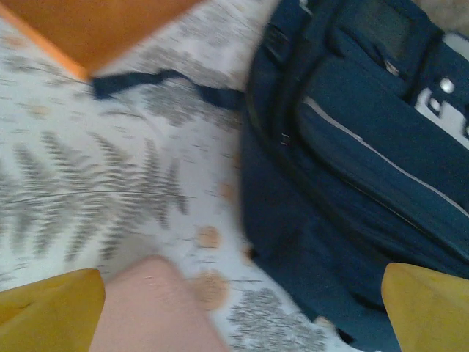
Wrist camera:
Counting pixel columns from the left edge, does the pink pencil case near (152, 312) come before the middle column?
[A] no [B] yes
[B] yes
For a grab at the centre of this view, which way would the grab be too far relative to the pink pencil case near (152, 312), left or right?
[A] right [B] left
[A] right
